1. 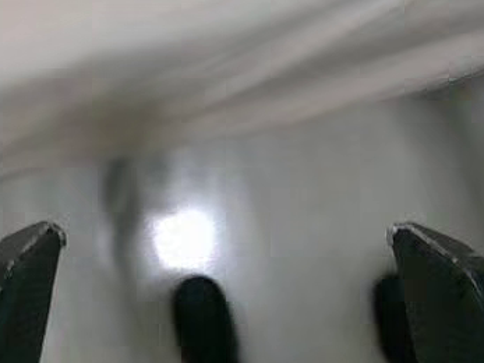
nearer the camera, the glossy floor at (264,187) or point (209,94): point (209,94)
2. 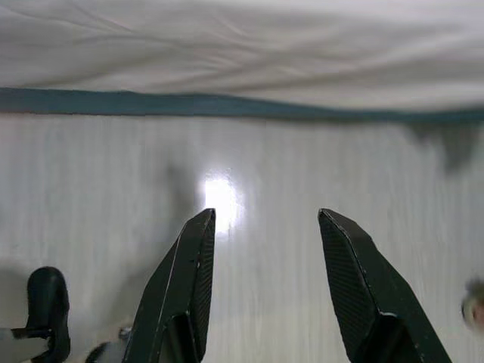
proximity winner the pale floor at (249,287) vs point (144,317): point (144,317)
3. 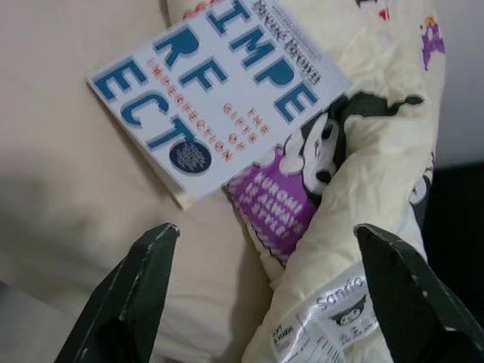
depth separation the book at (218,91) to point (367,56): 110 millimeters
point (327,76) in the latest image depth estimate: 315 millimeters
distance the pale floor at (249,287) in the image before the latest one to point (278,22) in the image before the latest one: 533 millimeters
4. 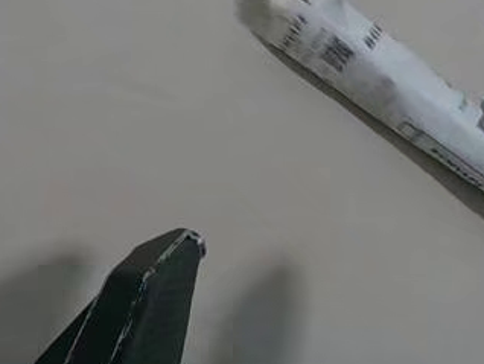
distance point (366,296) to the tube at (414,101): 58 millimeters
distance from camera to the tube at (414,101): 175 millimeters
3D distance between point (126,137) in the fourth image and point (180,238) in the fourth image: 68 millimeters
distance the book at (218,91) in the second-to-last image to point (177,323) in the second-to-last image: 236 millimeters
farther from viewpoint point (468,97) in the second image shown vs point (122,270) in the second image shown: point (122,270) in the second image shown
